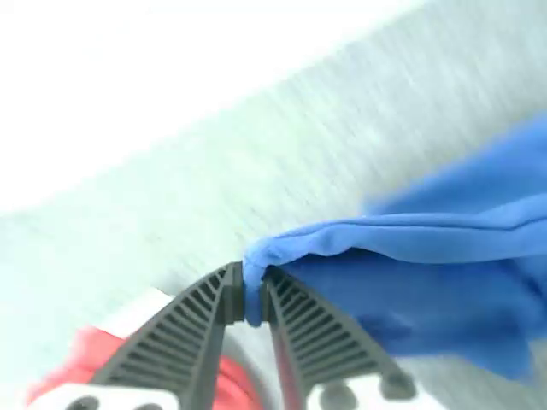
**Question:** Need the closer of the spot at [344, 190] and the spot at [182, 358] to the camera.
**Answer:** the spot at [182, 358]

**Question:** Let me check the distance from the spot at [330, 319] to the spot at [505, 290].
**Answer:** 20.8 cm

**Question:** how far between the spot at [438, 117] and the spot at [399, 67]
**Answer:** 7.3 cm

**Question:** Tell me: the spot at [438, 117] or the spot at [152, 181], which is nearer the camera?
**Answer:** the spot at [438, 117]

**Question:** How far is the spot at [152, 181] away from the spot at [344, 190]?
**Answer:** 22.7 cm

